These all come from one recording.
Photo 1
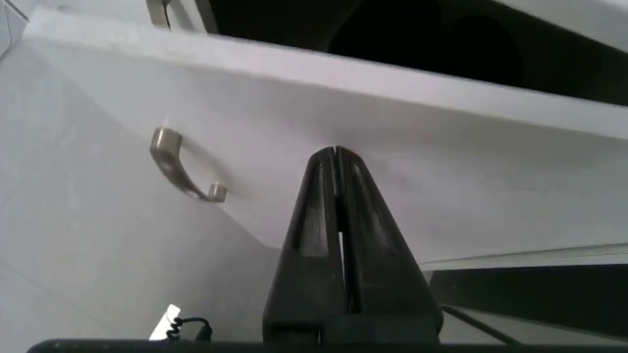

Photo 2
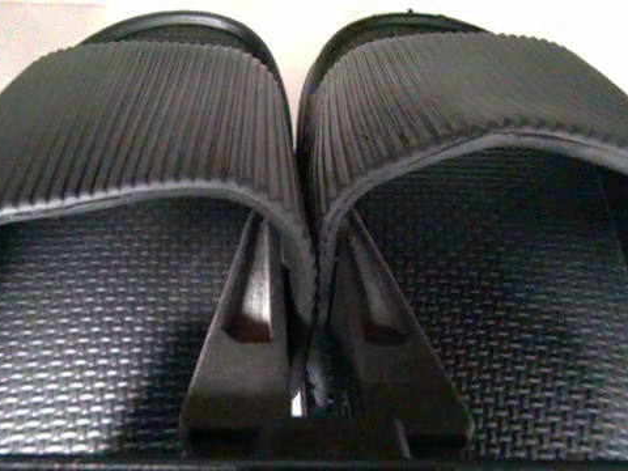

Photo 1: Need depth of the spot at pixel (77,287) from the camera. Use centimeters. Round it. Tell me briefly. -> It's about 52 centimeters away.
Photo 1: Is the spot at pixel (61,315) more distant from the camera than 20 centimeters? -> yes
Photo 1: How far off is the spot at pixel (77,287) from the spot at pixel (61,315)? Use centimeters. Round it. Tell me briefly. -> I'd say 5 centimeters.
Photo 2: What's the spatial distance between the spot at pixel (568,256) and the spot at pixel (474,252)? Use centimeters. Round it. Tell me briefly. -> Approximately 3 centimeters.
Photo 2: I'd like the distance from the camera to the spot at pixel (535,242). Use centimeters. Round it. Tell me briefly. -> About 15 centimeters.
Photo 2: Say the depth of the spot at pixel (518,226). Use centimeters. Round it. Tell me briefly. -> Looks like 15 centimeters.
